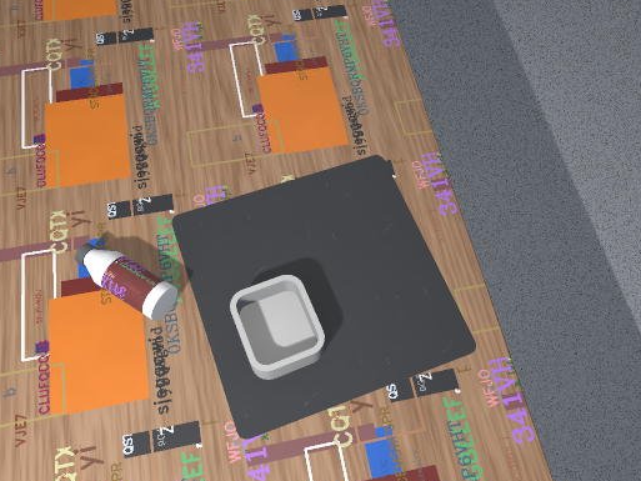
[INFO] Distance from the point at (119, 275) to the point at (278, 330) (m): 0.218
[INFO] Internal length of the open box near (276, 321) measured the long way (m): 0.099
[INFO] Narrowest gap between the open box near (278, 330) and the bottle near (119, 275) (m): 0.079
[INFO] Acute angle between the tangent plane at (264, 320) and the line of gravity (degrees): 90
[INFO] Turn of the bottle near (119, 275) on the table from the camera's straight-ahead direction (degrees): 60
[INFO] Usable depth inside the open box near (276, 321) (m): 0.038
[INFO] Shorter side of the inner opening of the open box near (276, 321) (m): 0.084
